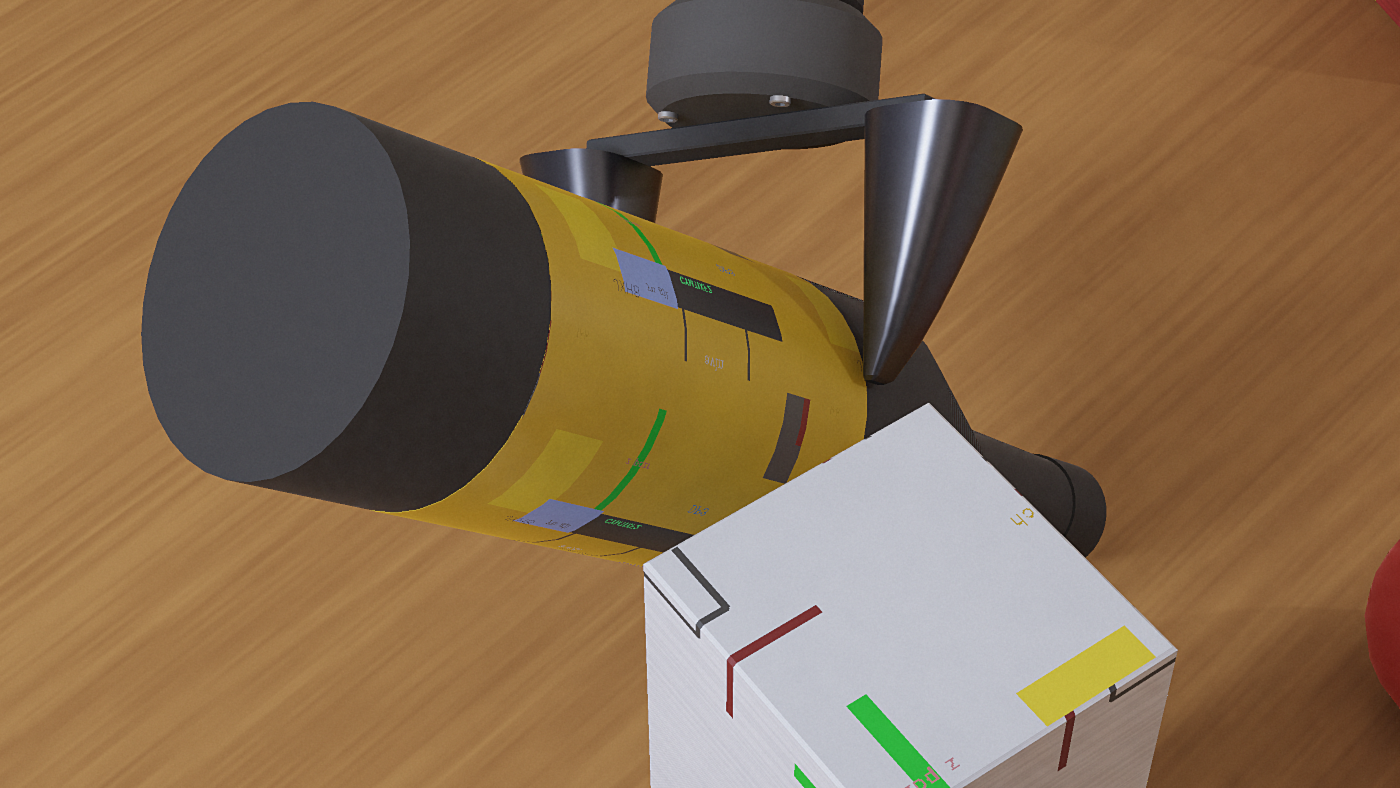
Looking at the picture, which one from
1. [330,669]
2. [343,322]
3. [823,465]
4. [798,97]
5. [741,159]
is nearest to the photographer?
[343,322]

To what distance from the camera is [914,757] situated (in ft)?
1.603

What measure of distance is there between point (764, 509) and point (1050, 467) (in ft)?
0.700

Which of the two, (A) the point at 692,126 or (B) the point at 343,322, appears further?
(A) the point at 692,126

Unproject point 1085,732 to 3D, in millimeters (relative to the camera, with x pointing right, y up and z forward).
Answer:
(74, -65, 504)

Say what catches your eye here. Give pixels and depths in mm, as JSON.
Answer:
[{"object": "bottle", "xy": [505, 350], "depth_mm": 514}]

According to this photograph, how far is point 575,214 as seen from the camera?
547 mm

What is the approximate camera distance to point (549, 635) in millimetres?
747

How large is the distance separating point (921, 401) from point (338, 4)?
37.1 centimetres

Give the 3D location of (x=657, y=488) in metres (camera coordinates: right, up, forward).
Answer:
(-0.009, -0.020, 0.563)

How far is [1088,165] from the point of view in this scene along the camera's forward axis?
86.8 centimetres

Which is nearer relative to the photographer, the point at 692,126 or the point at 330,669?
the point at 692,126

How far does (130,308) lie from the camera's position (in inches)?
32.62

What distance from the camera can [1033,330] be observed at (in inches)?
32.33

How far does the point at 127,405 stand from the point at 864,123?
11.40 inches

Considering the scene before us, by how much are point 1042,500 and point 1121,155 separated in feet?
0.650

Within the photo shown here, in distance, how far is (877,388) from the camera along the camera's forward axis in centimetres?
61.3

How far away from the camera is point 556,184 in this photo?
662mm
